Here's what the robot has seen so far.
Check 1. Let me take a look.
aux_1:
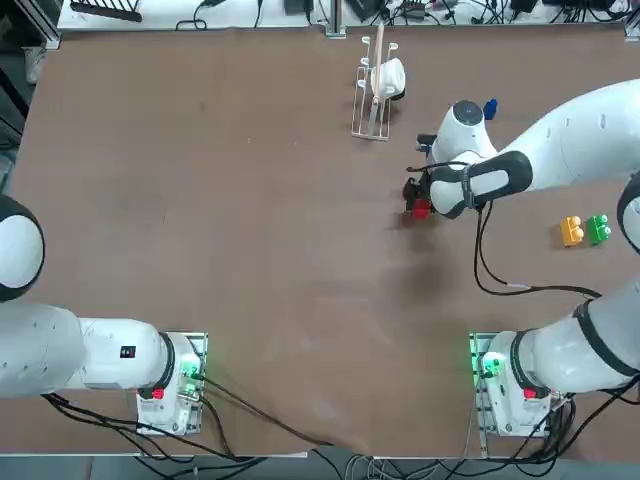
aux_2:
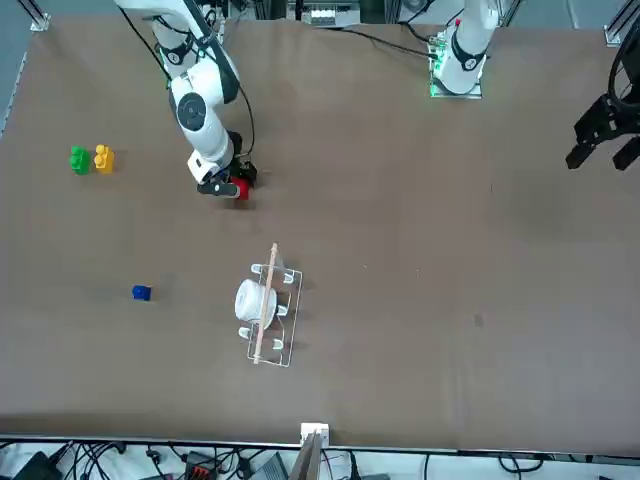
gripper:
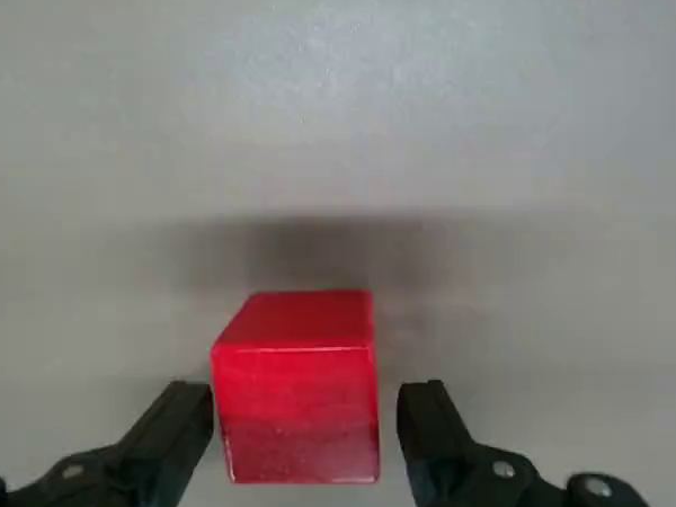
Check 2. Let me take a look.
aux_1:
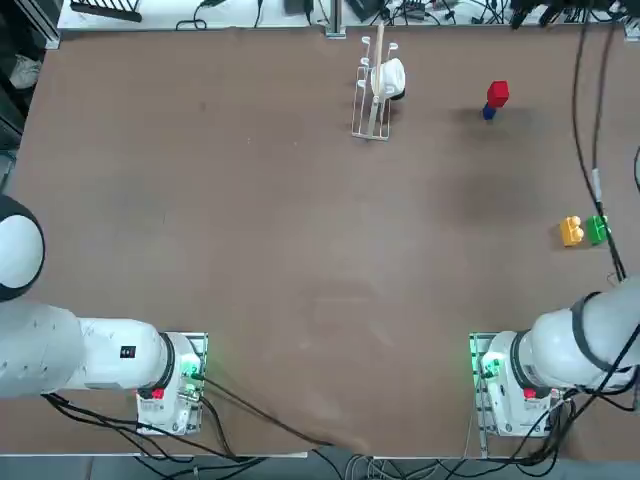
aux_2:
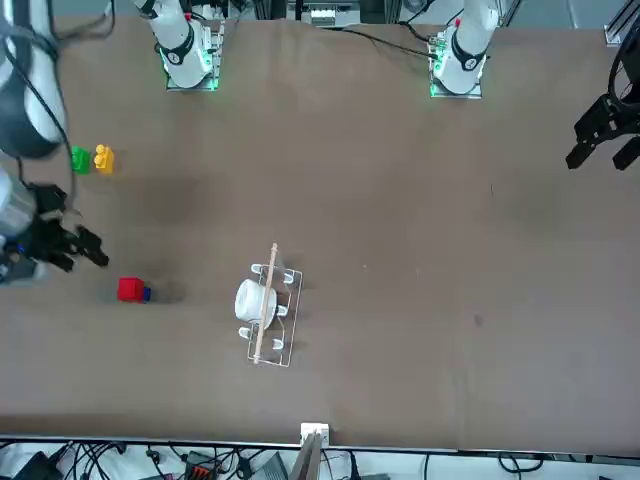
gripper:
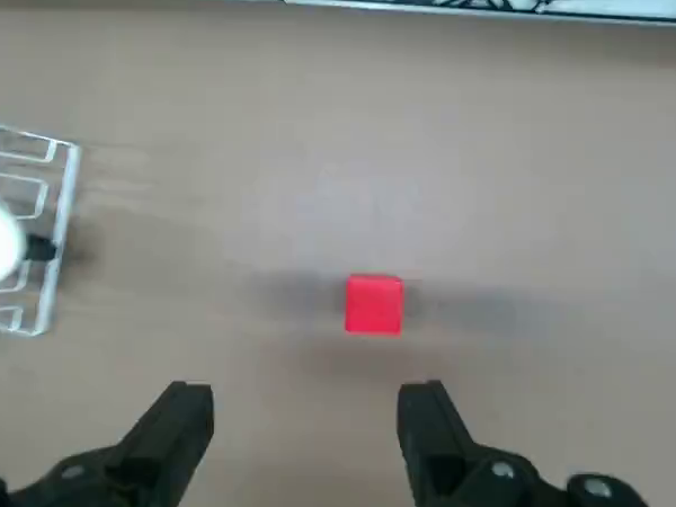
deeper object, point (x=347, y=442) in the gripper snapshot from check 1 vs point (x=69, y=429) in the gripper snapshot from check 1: Point (x=69, y=429) in the gripper snapshot from check 1.
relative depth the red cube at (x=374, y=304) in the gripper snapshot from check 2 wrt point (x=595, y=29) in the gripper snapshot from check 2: -0.085 meters.
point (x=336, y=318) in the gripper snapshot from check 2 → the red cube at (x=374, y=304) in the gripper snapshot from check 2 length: 0.116 meters.
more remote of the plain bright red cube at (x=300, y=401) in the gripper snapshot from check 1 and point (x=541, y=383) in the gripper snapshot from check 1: Point (x=541, y=383) in the gripper snapshot from check 1.
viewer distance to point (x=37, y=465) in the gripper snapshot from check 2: 0.520 meters.
